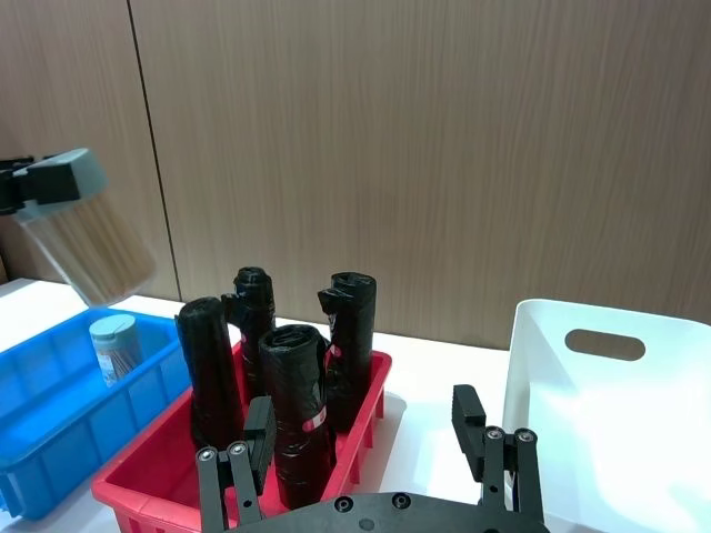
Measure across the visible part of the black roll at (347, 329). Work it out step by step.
True span ≈ 16.4 cm
Edge pixels: (347, 272), (347, 430)
Span in pixels = 430 - 272 = 158 px
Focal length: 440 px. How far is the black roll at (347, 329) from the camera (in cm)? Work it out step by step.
Depth = focal length · true span / span in pixels = 440 · 16.4 / 158 = 45.7 cm
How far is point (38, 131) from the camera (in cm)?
72.6
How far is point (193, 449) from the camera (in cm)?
41.8
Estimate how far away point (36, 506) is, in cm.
35.9
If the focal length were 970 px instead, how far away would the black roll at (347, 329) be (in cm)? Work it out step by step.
Depth = focal length · true span / span in pixels = 970 · 16.4 / 158 = 100.7 cm
